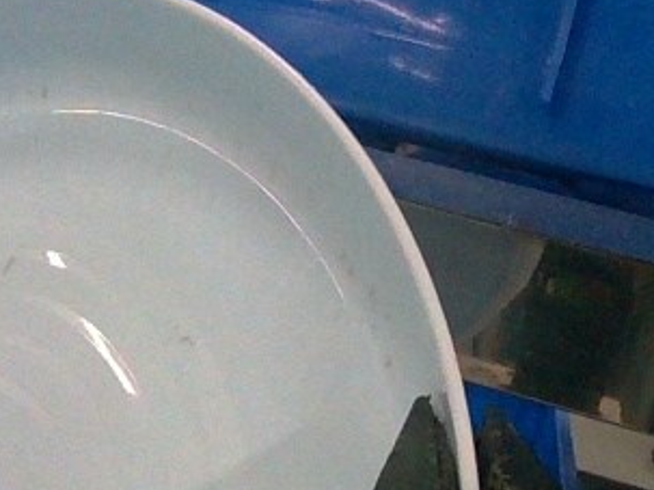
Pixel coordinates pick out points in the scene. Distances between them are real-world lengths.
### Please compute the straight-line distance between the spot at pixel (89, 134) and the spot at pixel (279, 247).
4.2 cm

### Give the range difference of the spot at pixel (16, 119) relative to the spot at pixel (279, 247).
2.6 cm

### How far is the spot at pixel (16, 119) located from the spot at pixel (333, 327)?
7.2 cm

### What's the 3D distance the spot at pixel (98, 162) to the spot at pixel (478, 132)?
8.9 cm

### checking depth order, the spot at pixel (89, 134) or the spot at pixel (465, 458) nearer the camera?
The spot at pixel (465, 458)

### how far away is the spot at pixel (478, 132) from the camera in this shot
19.5 cm

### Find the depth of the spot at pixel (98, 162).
14.4 cm

